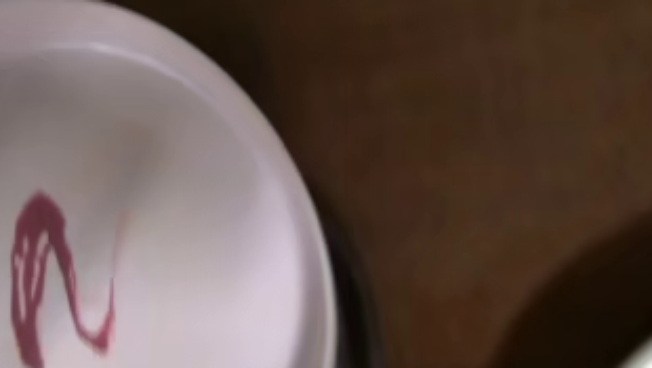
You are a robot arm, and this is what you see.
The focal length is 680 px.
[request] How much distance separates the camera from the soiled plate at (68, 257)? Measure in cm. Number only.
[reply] 22.9
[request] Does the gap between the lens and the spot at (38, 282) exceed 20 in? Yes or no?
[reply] No
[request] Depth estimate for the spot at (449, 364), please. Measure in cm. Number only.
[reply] 21.5
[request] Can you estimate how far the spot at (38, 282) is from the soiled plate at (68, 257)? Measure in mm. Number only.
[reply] 15
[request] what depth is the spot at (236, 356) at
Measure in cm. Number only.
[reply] 21.5
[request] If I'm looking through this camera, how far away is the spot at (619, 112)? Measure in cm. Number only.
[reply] 20.8
